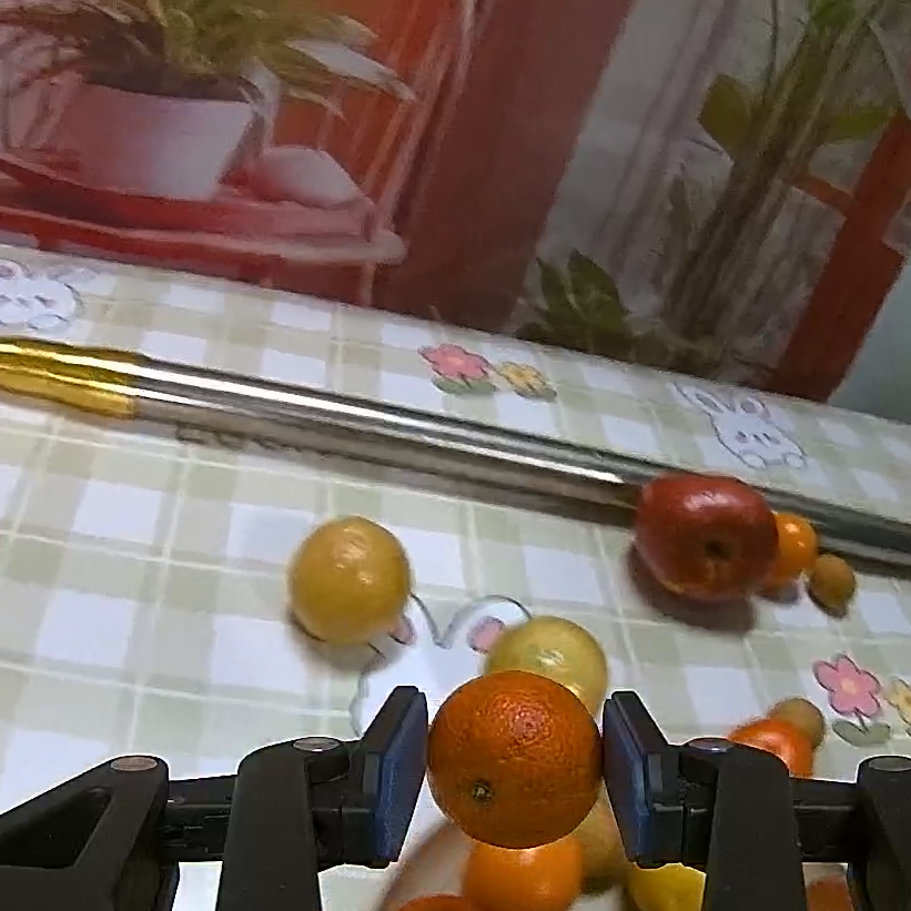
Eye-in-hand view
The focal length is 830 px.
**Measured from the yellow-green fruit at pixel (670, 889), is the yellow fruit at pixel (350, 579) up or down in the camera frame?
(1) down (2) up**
2

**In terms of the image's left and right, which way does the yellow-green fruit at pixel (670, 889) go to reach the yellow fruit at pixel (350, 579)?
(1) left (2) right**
1

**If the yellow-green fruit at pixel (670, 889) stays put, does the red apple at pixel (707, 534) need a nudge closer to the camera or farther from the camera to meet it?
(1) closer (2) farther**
1

